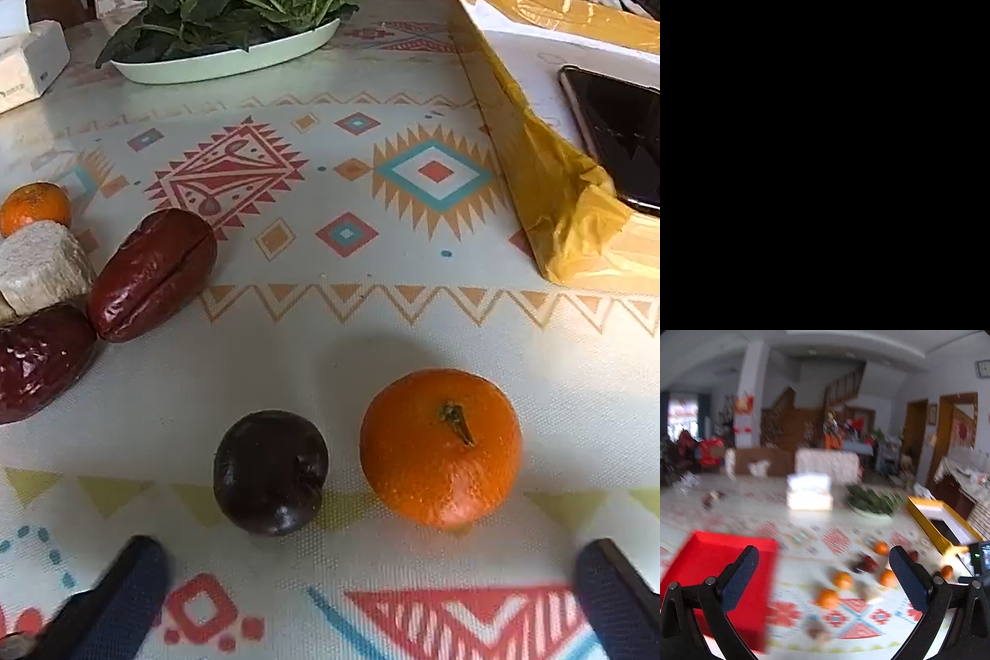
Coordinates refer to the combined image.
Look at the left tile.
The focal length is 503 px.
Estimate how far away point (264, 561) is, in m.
0.114
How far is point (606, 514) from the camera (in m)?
0.119
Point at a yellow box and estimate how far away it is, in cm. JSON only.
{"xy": [576, 216], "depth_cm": 13.3}
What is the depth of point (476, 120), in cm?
22.5
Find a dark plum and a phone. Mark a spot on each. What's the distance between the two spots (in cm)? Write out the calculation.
Dark plum: at (271, 473), depth ≈ 10.5 cm
Phone: at (654, 148), depth ≈ 19.8 cm
Difference in the image plane ≈ 21.4 cm
Depth difference = 19.8 - 10.5 = 9.3 cm
Distance = sqrt(difference in the image plane^2 + depth difference^2) = sqrt(21.4^2 + 9.3^2) = 23.3 cm
